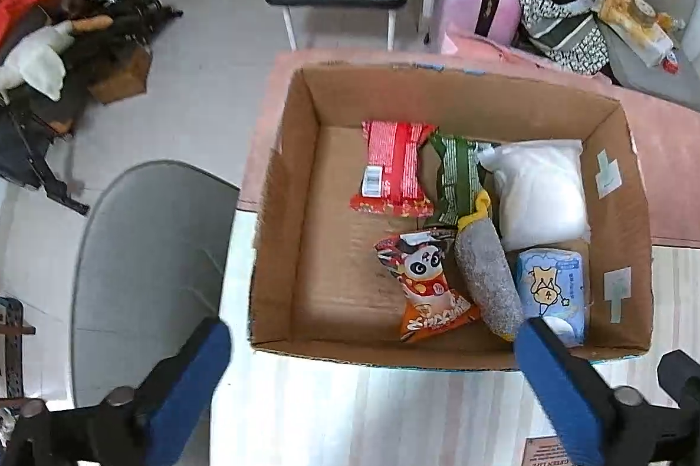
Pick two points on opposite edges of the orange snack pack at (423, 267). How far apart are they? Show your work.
Actual span ~ 10.0 cm
Edges: (413, 232), (442, 332)
Apparent span = sqrt((442 - 413)**2 + (332 - 232)**2) = 104 px
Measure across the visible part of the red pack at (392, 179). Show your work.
Actual span ~ 9.8 cm
Edges: (391, 213), (396, 122)
Apparent span = sqrt((396 - 391)**2 + (213 - 122)**2) = 91 px
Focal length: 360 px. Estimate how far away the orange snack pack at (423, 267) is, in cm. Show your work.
Depth = focal length * actual span / apparent span = 360 * 10.0 / 104 = 34.6 cm
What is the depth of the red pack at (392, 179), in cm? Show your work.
Depth = focal length * actual span / apparent span = 360 * 9.8 / 91 = 38.8 cm
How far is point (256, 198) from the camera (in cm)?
39.7
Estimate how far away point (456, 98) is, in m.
0.344
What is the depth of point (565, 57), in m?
0.870
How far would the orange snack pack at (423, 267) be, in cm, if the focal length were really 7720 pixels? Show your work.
Depth = focal length * actual span / apparent span = 7720 * 10.0 / 104 = 742.3 cm
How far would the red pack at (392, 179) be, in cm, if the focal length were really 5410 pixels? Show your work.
Depth = focal length * actual span / apparent span = 5410 * 9.8 / 91 = 582.6 cm
